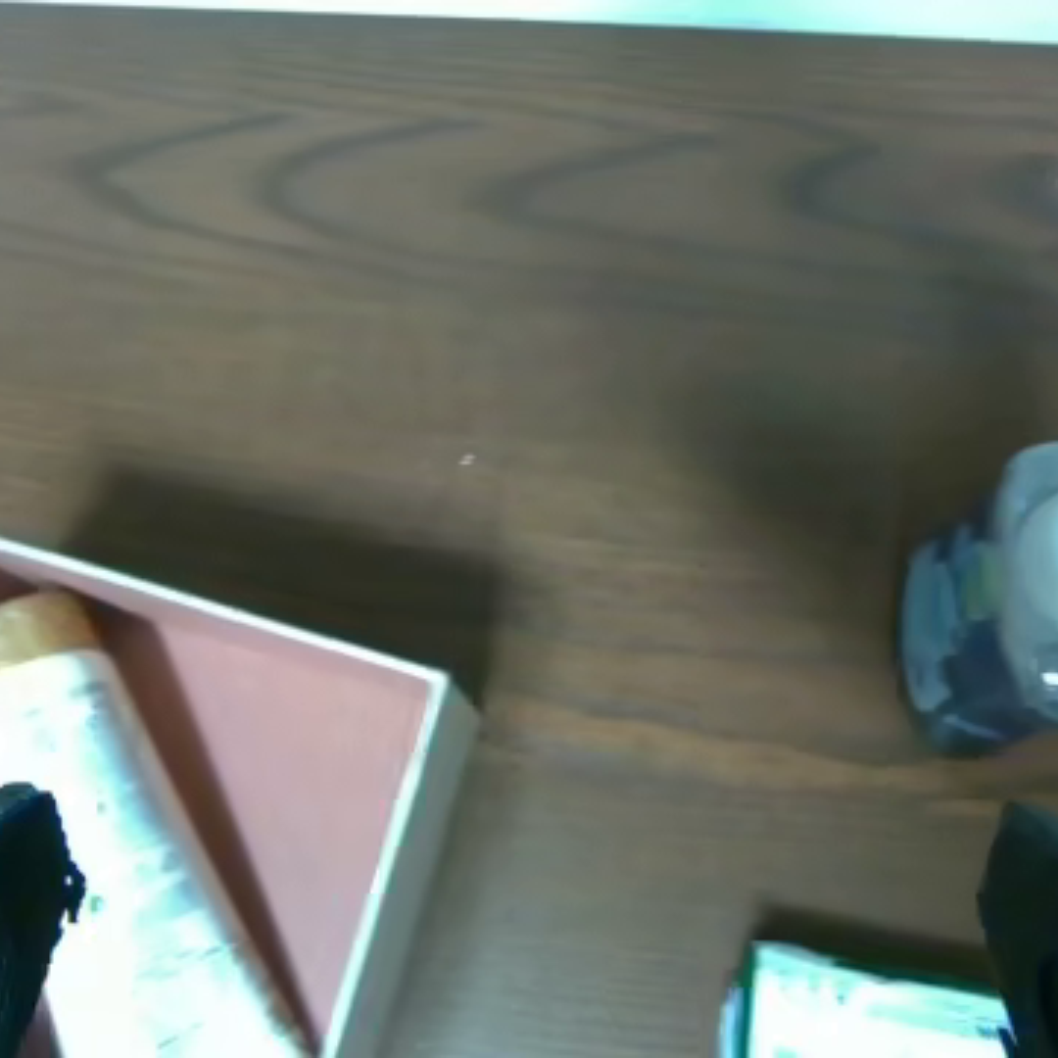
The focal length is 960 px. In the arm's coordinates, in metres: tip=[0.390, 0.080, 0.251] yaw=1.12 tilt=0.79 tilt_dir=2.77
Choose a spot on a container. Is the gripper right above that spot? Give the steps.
Container: pixel (327, 733)
Spot straight below the gripper: (570, 883)
Offset right in the picture ~ -0.091 m
Offset up in the picture ~ 0.053 m
Picture right, in the arm's axes = (cos(yaw), sin(yaw)) = (cos(1.12), sin(1.12)) = (0.436, 0.900)
Picture up, in the arm's axes = (-sin(yaw), cos(yaw)) = (-0.900, 0.436)
Move = offset right * picture right + offset up * picture up = -0.091 * (0.436, 0.900) + 0.053 * (-0.900, 0.436) = (-0.087, -0.059) m
Target = tip + move = (0.390, 0.080) + (-0.087, -0.059) = (0.303, 0.021) m
Distance to move = sqrt((-0.087)**2 + (-0.059)**2) = 0.105 m
Lined up (within 0.02 m)? 0.105 >= 0.02, so no
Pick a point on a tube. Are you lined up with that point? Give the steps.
Tube: pixel (124, 824)
Spot straight below the gripper: (570, 883)
Offset right in the picture ~ -0.147 m
Offset up in the picture ~ 0.017 m
Picture right, in the arm's axes = (cos(yaw), sin(yaw)) = (cos(1.12), sin(1.12)) = (0.436, 0.900)
Picture up, in the arm's axes = (-sin(yaw), cos(yaw)) = (-0.900, 0.436)
Move = offset right * picture right + offset up * picture up = -0.147 * (0.436, 0.900) + 0.017 * (-0.900, 0.436) = (-0.079, -0.125) m
Target = tip + move = (0.390, 0.080) + (-0.079, -0.125) = (0.311, -0.045) m
Distance to move = sqrt((-0.079)**2 + (-0.125)**2) = 0.148 m
Lined up (within 0.02 m)? 0.148 >= 0.02, so no
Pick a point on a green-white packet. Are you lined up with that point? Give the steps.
Green-white packet: pixel (871, 997)
Spot straight below the gripper: (570, 883)
Offset right in the picture ~ 0.094 m
Offset up in the picture ~ -0.033 m
Picture right, in the arm's axes = (cos(yaw), sin(yaw)) = (cos(1.12), sin(1.12)) = (0.436, 0.900)
Picture up, in the arm's axes = (-sin(yaw), cos(yaw)) = (-0.900, 0.436)
Move = offset right * picture right + offset up * picture up = 0.094 * (0.436, 0.900) + (-0.033) * (-0.900, 0.436) = (0.071, 0.070) m
Target = tip + move = (0.390, 0.080) + (0.071, 0.070) = (0.461, 0.150) m
Distance to move = sqrt(0.071**2 + 0.070**2) = 0.100 m
Lined up (within 0.02 m)? 0.100 >= 0.02, so no
